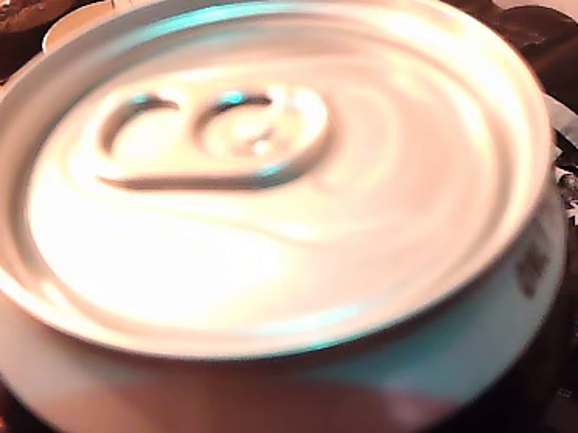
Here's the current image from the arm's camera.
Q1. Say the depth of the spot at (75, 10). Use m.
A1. 0.696m

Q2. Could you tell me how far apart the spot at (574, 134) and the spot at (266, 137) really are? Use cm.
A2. 36.5cm

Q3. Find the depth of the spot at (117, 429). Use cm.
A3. 6.9cm

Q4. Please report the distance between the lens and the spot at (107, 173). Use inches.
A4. 3.3in

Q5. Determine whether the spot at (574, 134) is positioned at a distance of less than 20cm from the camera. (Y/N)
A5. N

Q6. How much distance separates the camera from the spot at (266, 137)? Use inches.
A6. 3.4in

